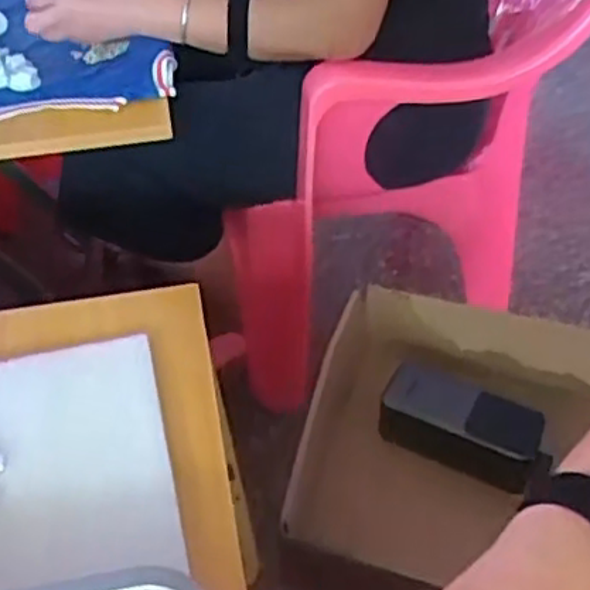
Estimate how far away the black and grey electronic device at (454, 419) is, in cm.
78.1
